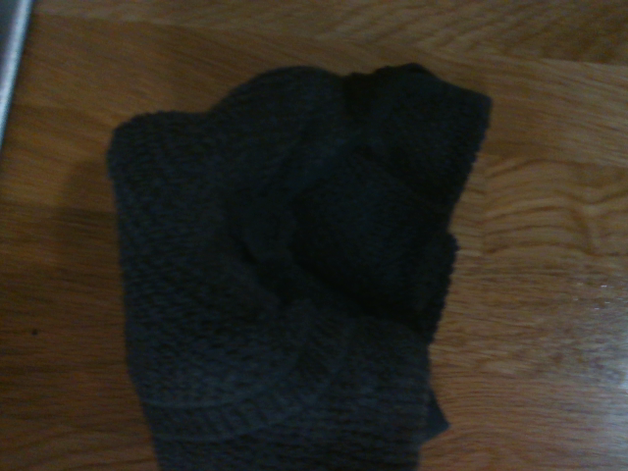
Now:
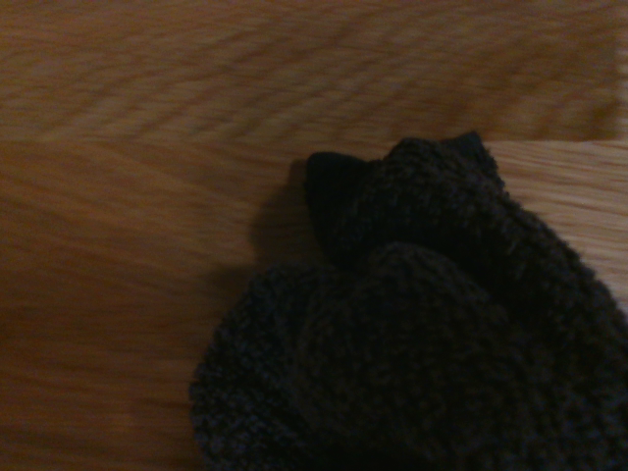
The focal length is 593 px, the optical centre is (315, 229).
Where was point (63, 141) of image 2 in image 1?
[346, 34]
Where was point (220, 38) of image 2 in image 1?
out of view
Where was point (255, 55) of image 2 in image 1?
out of view
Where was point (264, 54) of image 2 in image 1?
out of view
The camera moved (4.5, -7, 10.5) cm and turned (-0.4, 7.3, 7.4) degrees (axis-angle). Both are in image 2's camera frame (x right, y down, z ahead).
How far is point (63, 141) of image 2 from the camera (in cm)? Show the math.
Match in image 1: (346, 34)
Lens distortion: small
Without the rotation = (346, 34) rotated by (0.4, -7.3, -7.4) degrees = (245, 31)
Parallax in x = 245 - 63 = 182 px
Pixels from centre = 245 - 315 = -70 px
Depth = (focal length * move right - pixels from centre * move ahead) / parallax = (593 * 4.5 - (-70) * 10.5) / 182 = (2668.5 - (-735)) / 182 = 3403.5 / 182 = 18.7 cm
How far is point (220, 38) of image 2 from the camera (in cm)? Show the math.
Match in image 1: out of view, so can't triangulate
Depth: about 19.7 cm
